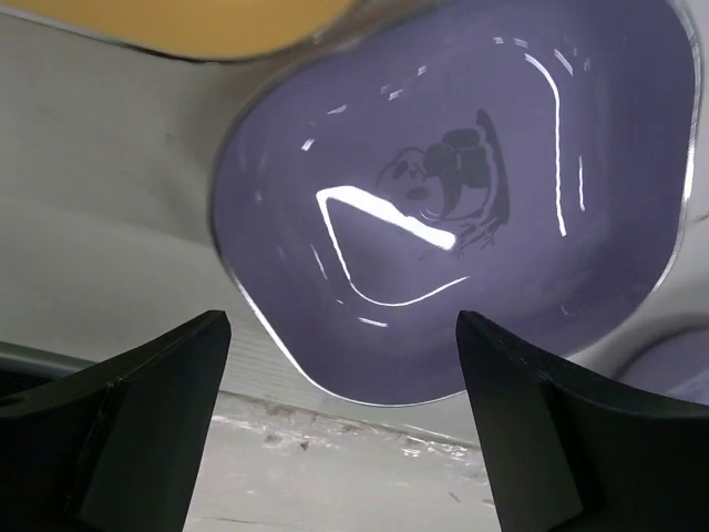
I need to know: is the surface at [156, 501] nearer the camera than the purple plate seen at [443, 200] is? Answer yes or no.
yes

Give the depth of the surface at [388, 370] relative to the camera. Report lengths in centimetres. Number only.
19.5

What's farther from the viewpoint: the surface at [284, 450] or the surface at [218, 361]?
surface at [284, 450]

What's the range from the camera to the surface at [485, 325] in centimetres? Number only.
12.4

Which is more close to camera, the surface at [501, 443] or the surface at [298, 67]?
surface at [501, 443]

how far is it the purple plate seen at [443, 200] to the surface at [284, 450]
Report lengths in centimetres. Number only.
17.6

